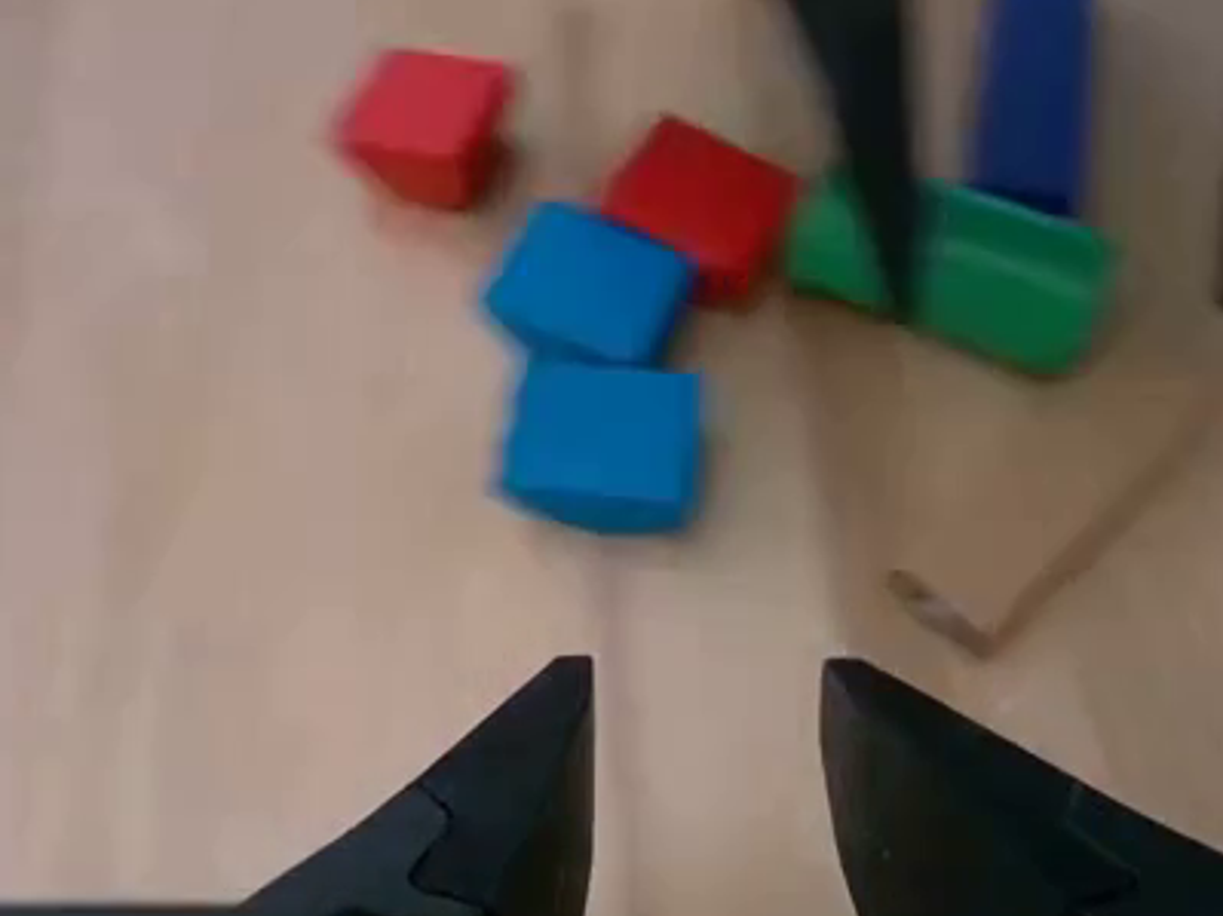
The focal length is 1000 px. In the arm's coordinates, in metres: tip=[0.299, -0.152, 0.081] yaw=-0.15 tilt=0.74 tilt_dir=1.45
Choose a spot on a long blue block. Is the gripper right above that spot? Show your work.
Long blue block: at (1034, 102)
Going straight down, the gripper lands at: (677, 817)
Offset right in the image: about 0.085 m
Offset up in the image: about 0.154 m
Image right, in the arm's axes = (cos(yaw), sin(yaw)) = (cos(-0.15), sin(-0.15)) = (0.989, -0.149)
Image up, in the arm's axes = (-sin(yaw), cos(yaw)) = (0.149, 0.989)
Move = offset right * image right + offset up * image up = 0.085 * (0.989, -0.149) + 0.154 * (0.149, 0.989) = (0.107, 0.140) m
Goal = tip + move = (0.299, -0.152) + (0.107, 0.140) = (0.406, -0.012) m
Distance to move = sqrt(0.107^2 + 0.140^2) = 0.176 m
Lined up (within 0.02 m)? 0.176 >= 0.02, so no
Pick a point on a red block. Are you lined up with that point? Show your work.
Red block: at (421, 117)
Going straight down, the gripper lands at: (677, 817)
Offset right in the image: about -0.056 m
Offset up in the image: about 0.153 m
Image right, in the arm's axes = (cos(yaw), sin(yaw)) = (cos(-0.15), sin(-0.15)) = (0.989, -0.149)
Image up, in the arm's axes = (-sin(yaw), cos(yaw)) = (0.149, 0.989)
Move = offset right * image right + offset up * image up = -0.056 * (0.989, -0.149) + 0.153 * (0.149, 0.989) = (-0.033, 0.160) m
Goal = tip + move = (0.299, -0.152) + (-0.033, 0.160) = (0.266, 0.008) m
Distance to move = sqrt((-0.033)^2 + 0.160^2) = 0.163 m
Lined up (within 0.02 m)? 0.163 >= 0.02, so no
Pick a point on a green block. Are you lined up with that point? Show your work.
Green block: at (1013, 268)
Going straight down, the gripper lands at: (677, 817)
Offset right in the image: about 0.069 m
Offset up in the image: about 0.103 m
Image right, in the arm's axes = (cos(yaw), sin(yaw)) = (cos(-0.15), sin(-0.15)) = (0.989, -0.149)
Image up, in the arm's axes = (-sin(yaw), cos(yaw)) = (0.149, 0.989)
Move = offset right * image right + offset up * image up = 0.069 * (0.989, -0.149) + 0.103 * (0.149, 0.989) = (0.084, 0.092) m
Goal = tip + move = (0.299, -0.152) + (0.084, 0.092) = (0.383, -0.060) m
Distance to move = sqrt(0.084^2 + 0.092^2) = 0.125 m
Lined up (within 0.02 m)? 0.125 >= 0.02, so no
